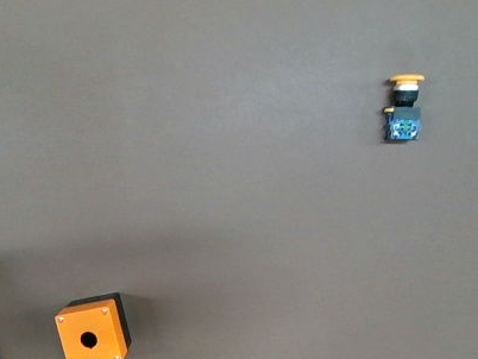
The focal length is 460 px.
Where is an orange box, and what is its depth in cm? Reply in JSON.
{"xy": [92, 326], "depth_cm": 58.1}
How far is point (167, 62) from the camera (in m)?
0.58
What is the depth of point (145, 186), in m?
0.61
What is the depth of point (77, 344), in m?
0.59
